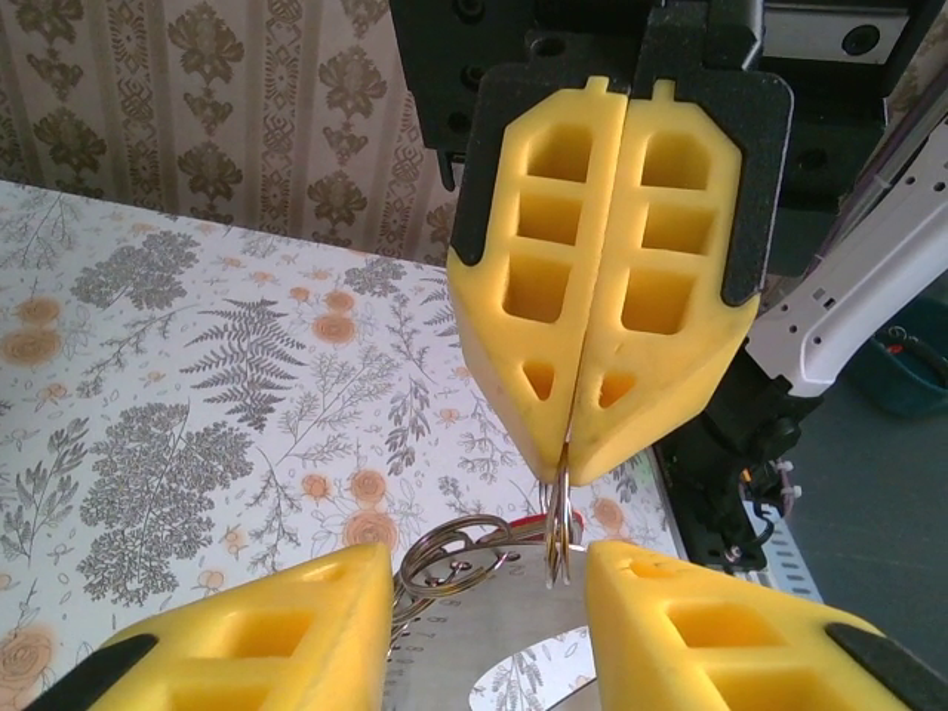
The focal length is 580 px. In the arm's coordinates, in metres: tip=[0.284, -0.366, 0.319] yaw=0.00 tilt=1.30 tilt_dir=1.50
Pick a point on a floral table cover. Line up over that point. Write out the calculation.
Floral table cover: pixel (234, 403)
Going straight down, the gripper lands at: (486, 575)
Offset right in the image ≈ -0.133 m
Offset up in the image ≈ 0.275 m
Image right, in the arm's axes = (cos(yaw), sin(yaw)) = (cos(0.00), sin(0.00)) = (1.000, 0.000)
Image up, in the arm's axes = (-sin(yaw), cos(yaw)) = (0.000, 1.000)
Move = offset right * image right + offset up * image up = -0.133 * (1.000, 0.000) + 0.275 * (0.000, 1.000) = (-0.133, 0.275) m
Goal = tip + move = (0.284, -0.366) + (-0.133, 0.275) = (0.151, -0.091) m
Length of the move = sqrt((-0.133)^2 + 0.275^2) = 0.305 m
Already lined up (within 0.02 m)? 0.305 >= 0.02, so no
